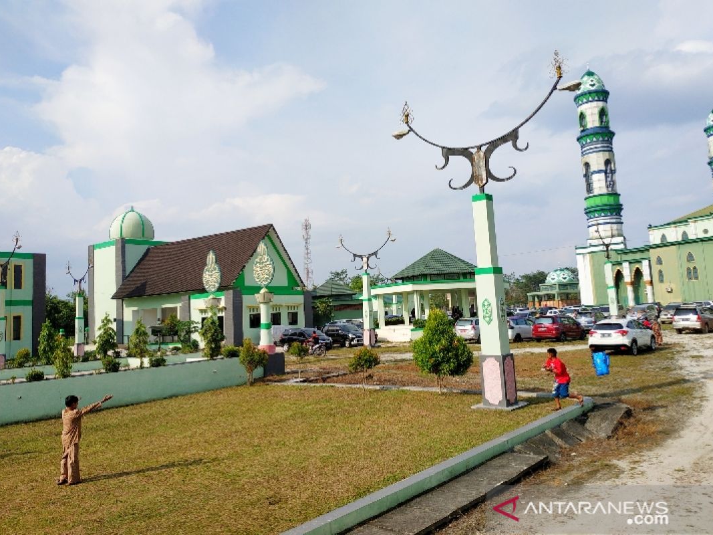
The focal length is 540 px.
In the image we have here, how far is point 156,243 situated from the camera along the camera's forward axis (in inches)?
1794

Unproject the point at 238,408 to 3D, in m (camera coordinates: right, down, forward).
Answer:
(-2.92, 3.50, 13.38)

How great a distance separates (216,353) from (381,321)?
81.6 feet

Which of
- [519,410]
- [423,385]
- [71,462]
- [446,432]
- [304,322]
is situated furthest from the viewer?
[304,322]

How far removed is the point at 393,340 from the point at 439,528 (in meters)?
32.5

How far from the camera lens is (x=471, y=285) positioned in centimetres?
4280

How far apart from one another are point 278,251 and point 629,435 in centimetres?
3186

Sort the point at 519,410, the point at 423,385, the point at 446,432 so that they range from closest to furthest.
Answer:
1. the point at 446,432
2. the point at 519,410
3. the point at 423,385

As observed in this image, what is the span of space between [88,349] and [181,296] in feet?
30.3

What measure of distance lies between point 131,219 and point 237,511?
4297 centimetres

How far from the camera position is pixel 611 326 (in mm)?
20987

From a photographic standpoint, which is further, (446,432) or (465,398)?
(465,398)

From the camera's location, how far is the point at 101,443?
407 inches

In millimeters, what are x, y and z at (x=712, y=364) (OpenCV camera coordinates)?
(11453, 3130, 17167)

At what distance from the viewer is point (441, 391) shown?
13.6 m

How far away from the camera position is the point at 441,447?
8.28 metres

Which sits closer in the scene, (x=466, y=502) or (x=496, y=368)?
(x=466, y=502)

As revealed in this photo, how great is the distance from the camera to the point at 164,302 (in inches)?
1553

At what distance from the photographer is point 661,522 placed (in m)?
5.48

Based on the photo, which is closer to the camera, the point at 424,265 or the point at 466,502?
the point at 466,502

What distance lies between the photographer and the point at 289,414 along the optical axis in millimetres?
11993

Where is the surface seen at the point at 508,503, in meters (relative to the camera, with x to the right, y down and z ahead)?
(1.79, 2.79, 6.34)

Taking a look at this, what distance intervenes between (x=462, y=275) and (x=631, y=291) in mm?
31945
